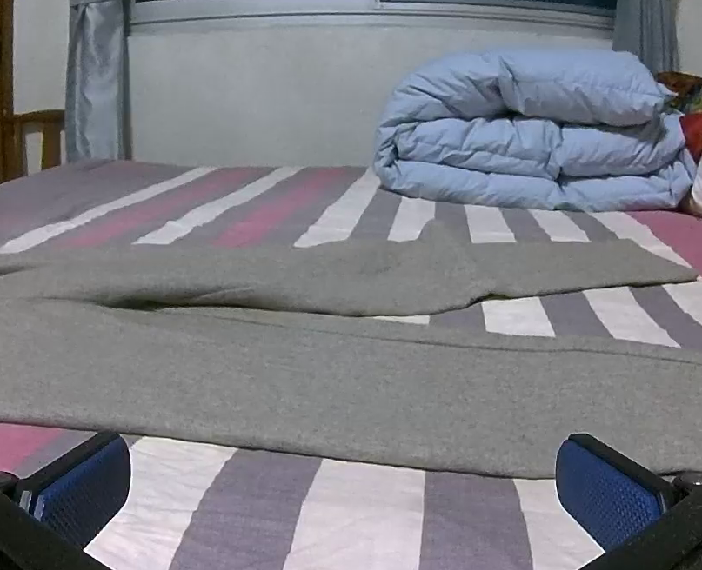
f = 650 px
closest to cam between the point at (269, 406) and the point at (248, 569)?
point at (248, 569)
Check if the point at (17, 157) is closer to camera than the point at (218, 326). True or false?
false
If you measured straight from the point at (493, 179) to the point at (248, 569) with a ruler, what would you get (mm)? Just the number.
897
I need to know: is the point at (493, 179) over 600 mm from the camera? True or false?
true
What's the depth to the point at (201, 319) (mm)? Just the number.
522
